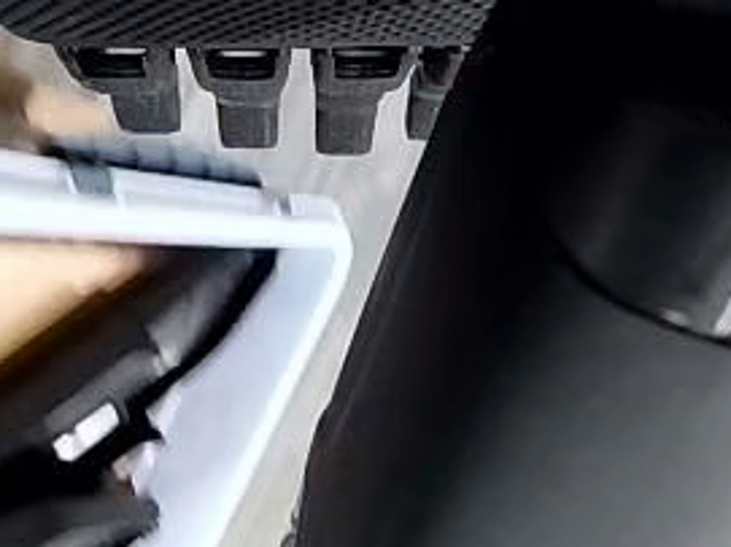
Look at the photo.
Query: how far away is the point at (138,106) from the camera in this shot
Answer in centimetres.
Result: 15.2 centimetres
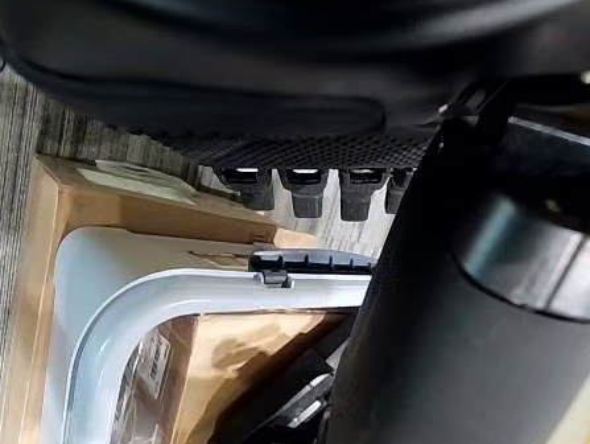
Query: how far away is the point at (193,192) from the camera in this shot
Answer in centimetres.
Result: 64.2 centimetres
